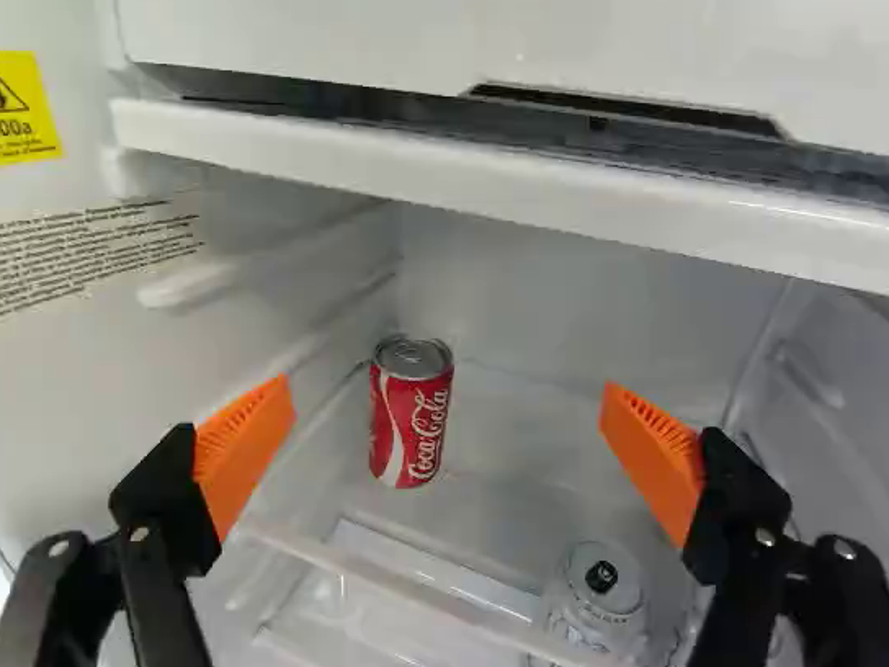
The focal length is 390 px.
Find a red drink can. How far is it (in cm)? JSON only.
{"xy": [410, 434], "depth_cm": 26.8}
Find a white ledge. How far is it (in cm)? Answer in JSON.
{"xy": [566, 196], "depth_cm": 10.6}
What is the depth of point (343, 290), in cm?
33.9
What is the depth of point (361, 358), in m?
0.403
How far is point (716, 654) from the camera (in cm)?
7.7
